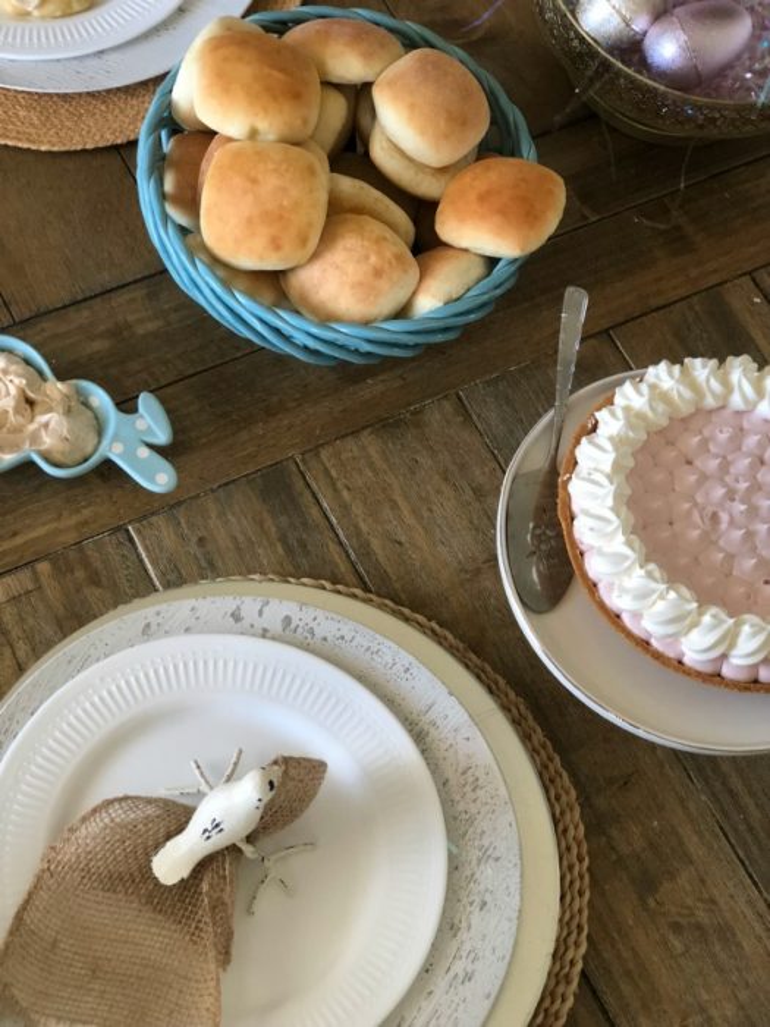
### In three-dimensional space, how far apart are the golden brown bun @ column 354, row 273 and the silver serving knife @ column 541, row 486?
186 mm.

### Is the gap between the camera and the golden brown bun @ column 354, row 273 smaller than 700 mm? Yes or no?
No.

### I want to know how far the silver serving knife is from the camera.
1092 mm.

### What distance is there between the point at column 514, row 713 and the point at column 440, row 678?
55 mm.

